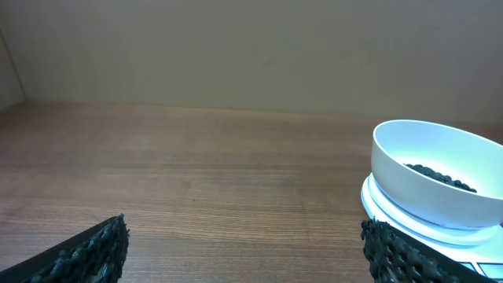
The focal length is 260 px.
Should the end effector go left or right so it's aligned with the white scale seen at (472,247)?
right

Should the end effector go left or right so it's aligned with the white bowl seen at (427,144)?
right

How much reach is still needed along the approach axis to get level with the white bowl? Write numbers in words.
twenty-six centimetres

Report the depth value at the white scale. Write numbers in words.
twenty-seven centimetres

